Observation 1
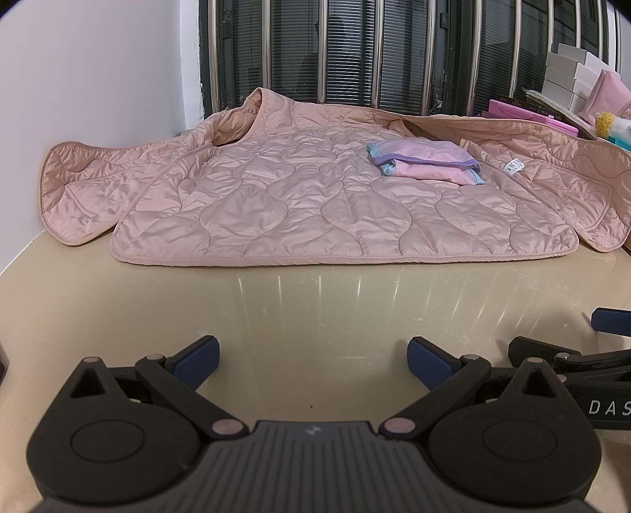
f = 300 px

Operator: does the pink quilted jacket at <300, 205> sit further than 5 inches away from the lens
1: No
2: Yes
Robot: 2
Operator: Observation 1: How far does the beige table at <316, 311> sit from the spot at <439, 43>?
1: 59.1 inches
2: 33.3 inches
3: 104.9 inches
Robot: 2
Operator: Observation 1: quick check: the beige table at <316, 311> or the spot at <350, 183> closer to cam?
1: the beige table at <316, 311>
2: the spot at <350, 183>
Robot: 1
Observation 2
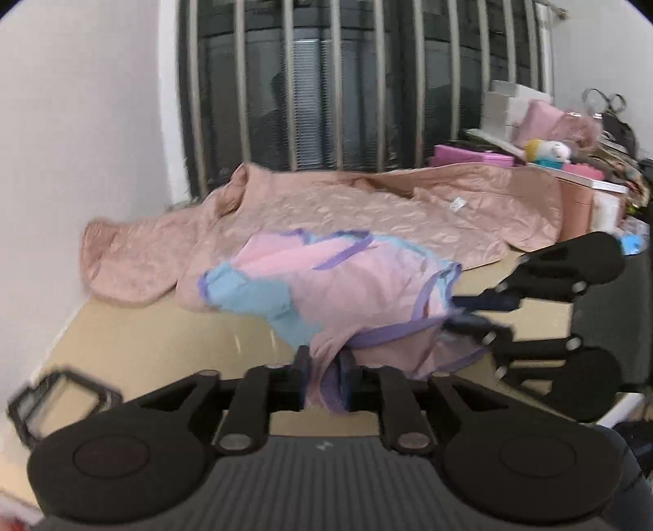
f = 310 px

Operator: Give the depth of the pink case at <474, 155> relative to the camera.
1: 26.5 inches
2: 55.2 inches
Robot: 1
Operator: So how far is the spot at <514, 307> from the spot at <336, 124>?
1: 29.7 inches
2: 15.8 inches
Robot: 1
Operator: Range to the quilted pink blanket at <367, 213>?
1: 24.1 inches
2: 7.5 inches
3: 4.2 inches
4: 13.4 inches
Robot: 1
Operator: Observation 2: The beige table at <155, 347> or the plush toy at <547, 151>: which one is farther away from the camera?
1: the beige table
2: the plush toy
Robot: 2
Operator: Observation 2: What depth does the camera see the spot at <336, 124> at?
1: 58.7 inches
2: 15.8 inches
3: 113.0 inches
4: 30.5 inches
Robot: 4
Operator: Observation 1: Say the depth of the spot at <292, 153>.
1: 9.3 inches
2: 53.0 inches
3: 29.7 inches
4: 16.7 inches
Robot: 4
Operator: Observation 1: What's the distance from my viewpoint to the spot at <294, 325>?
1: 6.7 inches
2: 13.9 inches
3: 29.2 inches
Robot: 1
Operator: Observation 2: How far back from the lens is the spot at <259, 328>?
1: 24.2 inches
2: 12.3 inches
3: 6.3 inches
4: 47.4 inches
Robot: 2
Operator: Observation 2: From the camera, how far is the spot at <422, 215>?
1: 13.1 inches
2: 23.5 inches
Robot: 2
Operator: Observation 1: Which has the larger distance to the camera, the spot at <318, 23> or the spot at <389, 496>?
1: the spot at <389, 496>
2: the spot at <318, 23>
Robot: 2
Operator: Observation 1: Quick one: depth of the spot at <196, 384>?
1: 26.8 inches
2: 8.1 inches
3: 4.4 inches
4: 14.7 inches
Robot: 3
